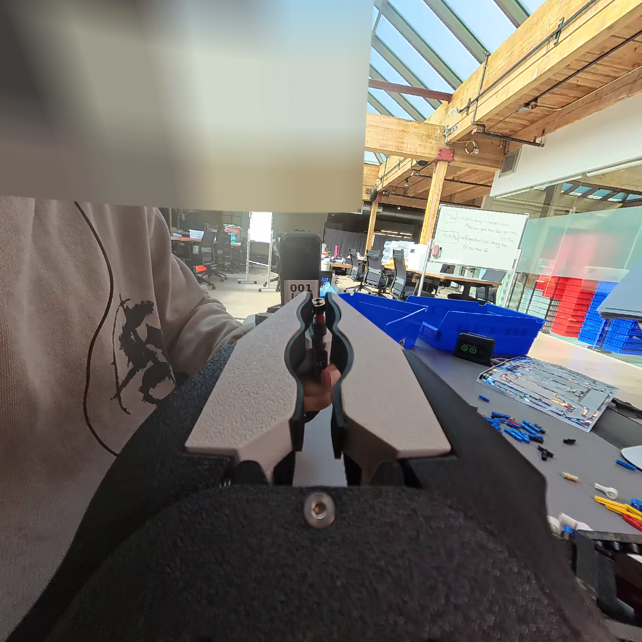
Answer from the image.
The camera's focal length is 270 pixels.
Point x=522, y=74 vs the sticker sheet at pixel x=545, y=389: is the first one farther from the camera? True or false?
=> true
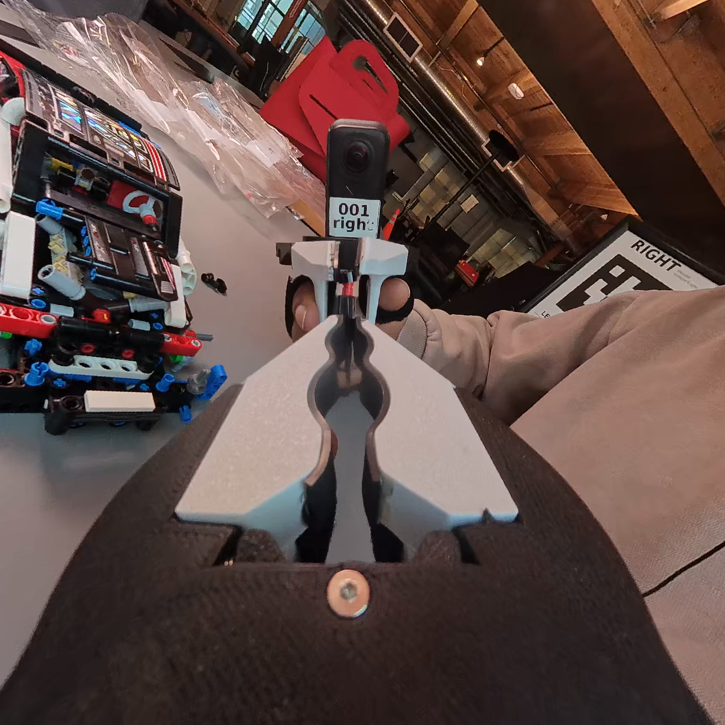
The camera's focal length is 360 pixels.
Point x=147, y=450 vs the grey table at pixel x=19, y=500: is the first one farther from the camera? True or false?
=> true
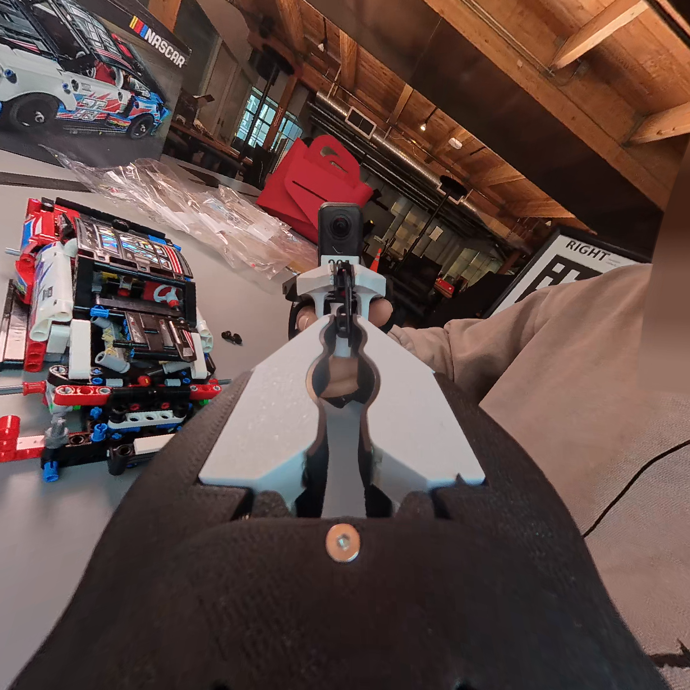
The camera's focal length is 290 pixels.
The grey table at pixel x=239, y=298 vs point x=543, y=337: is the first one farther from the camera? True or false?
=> true
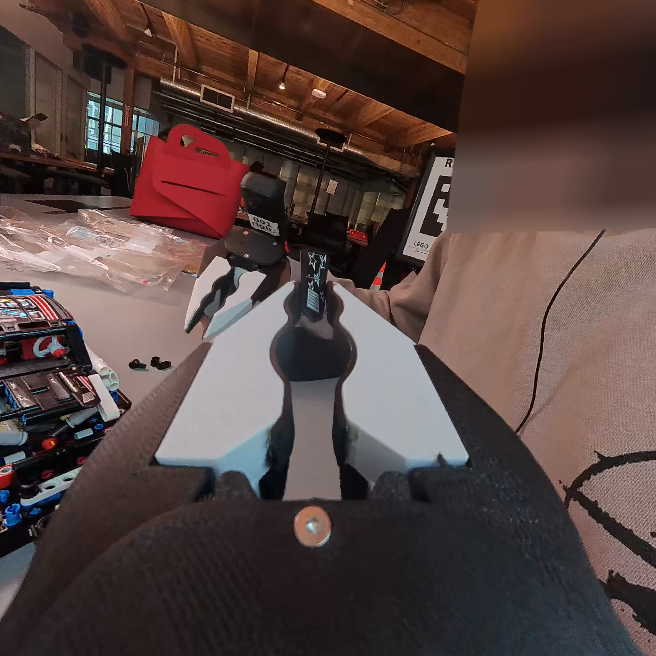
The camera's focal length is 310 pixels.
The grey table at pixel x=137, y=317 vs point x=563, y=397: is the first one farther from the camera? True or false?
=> true
